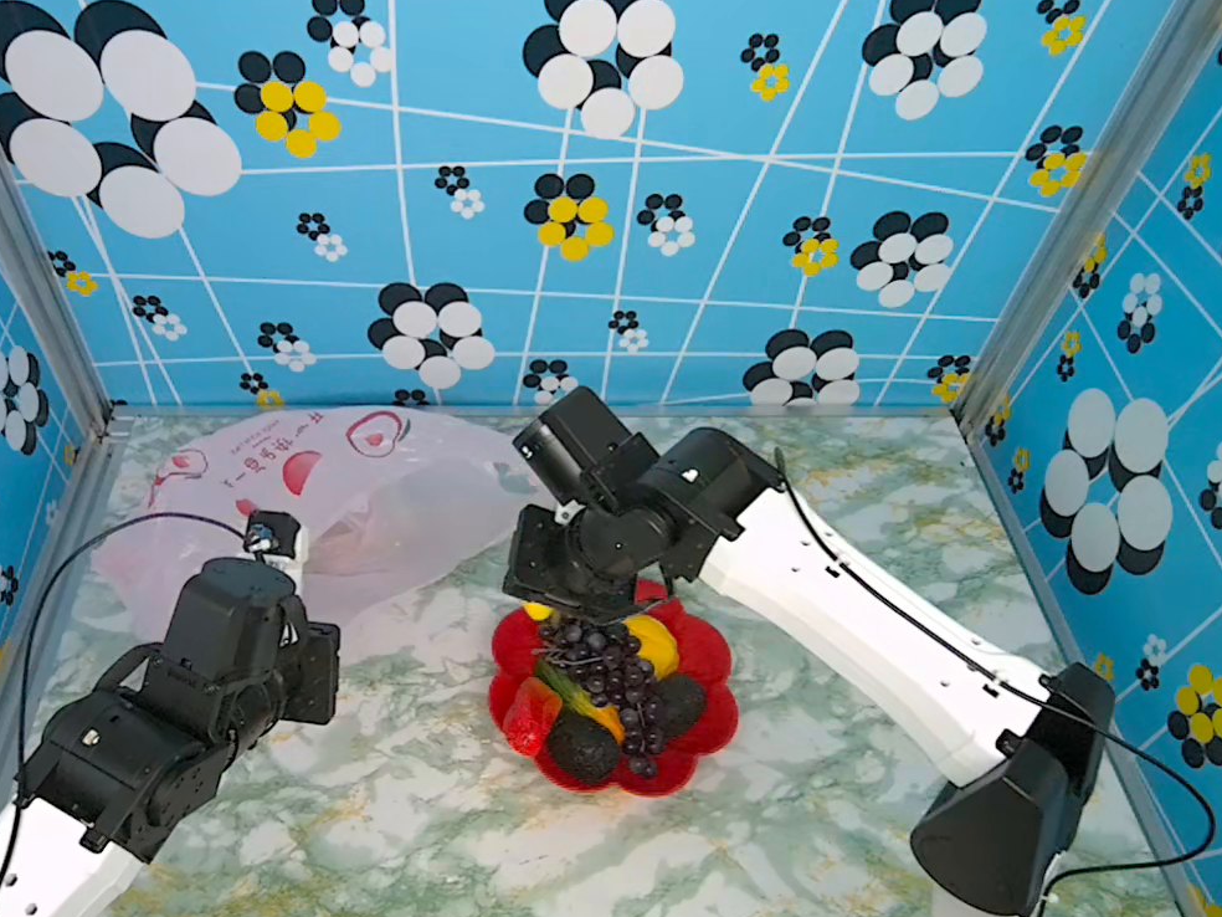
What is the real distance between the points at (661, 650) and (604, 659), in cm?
8.7
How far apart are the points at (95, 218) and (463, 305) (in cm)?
43.9
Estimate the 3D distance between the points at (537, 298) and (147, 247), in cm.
47.0
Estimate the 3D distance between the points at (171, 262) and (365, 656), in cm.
52.3
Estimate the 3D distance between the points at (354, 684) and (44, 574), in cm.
44.2
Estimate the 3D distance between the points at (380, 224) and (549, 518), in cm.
51.4
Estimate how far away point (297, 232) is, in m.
1.07
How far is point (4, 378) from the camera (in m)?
1.06
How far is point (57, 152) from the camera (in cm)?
98.2
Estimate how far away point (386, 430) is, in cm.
97.0
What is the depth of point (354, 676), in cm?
98.4
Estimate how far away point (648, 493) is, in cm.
53.8
